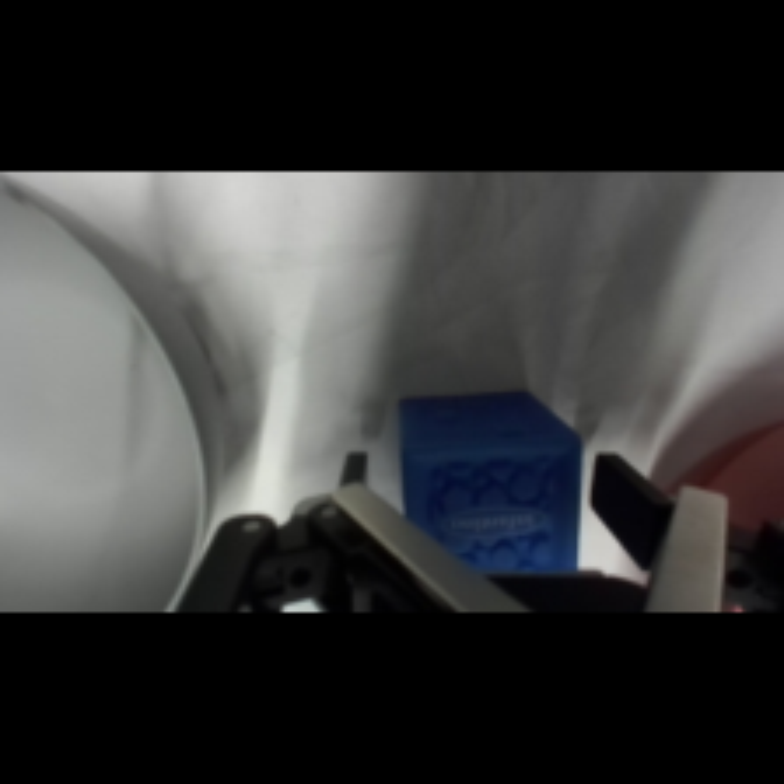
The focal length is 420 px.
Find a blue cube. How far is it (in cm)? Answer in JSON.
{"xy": [495, 481], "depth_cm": 13.2}
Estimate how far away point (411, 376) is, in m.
0.171
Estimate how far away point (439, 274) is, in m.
0.160
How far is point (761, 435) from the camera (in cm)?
17.5
